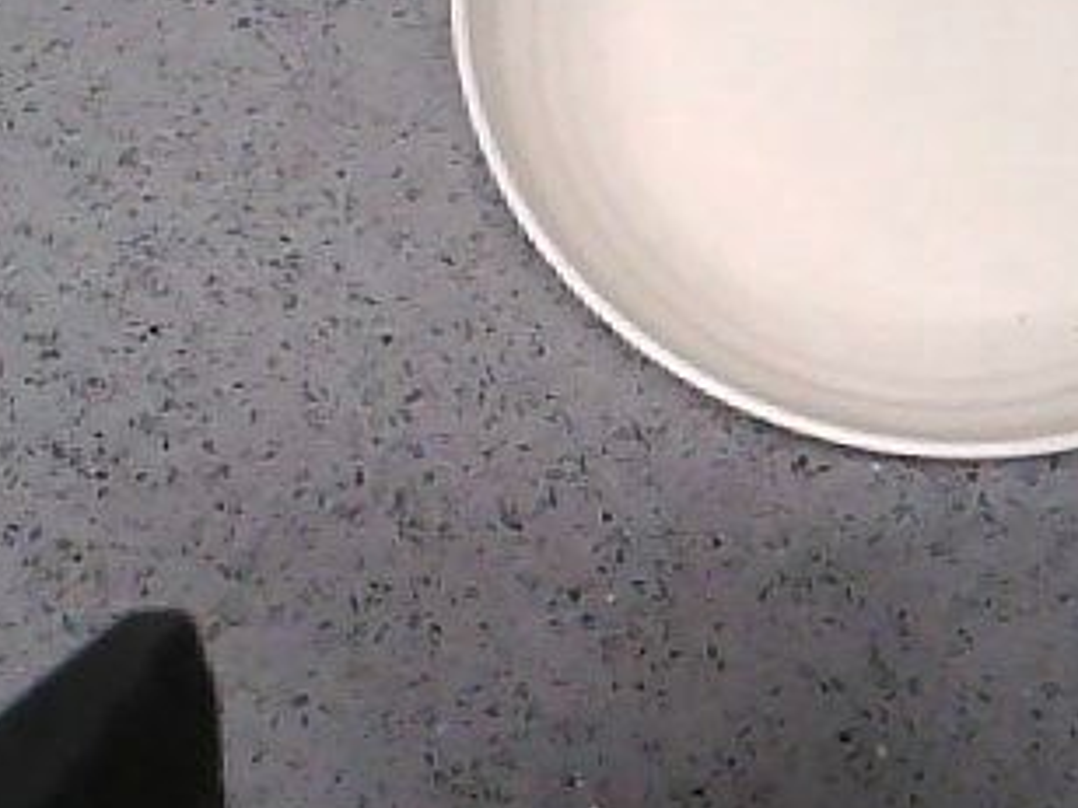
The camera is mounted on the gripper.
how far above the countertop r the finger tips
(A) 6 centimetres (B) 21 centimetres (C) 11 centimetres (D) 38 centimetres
(B) 21 centimetres
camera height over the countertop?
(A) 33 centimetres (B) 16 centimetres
(A) 33 centimetres
